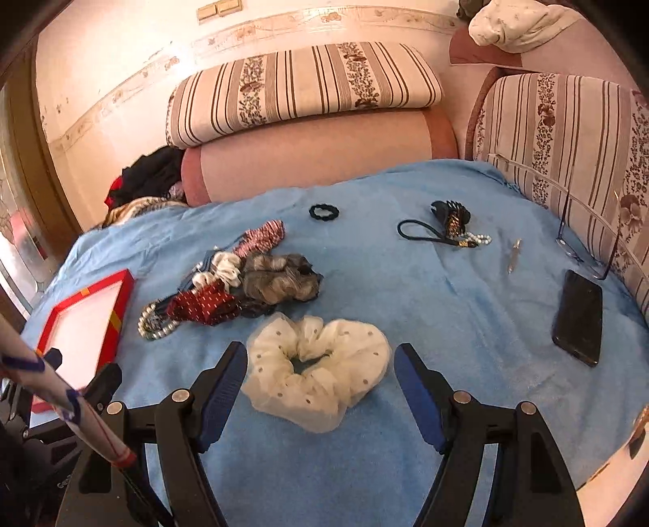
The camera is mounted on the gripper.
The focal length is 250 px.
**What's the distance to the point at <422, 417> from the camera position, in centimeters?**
7 cm

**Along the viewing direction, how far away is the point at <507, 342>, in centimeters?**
19 cm

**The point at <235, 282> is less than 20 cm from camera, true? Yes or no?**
no

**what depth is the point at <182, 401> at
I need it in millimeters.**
67 mm

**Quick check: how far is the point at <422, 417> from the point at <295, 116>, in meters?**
0.62 m

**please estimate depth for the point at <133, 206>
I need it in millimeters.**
618 mm

